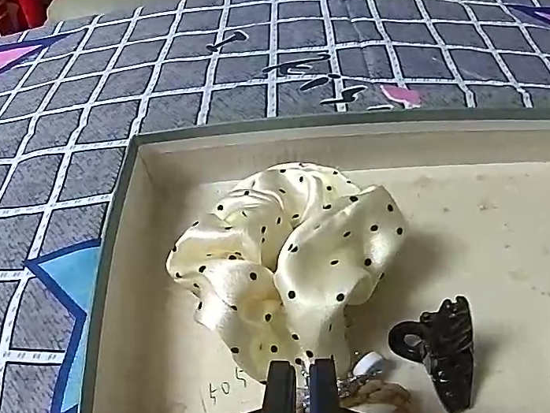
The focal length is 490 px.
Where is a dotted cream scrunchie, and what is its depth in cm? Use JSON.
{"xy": [293, 246], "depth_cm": 15.6}
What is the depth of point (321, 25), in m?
0.328
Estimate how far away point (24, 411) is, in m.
0.165
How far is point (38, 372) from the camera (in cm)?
17.6
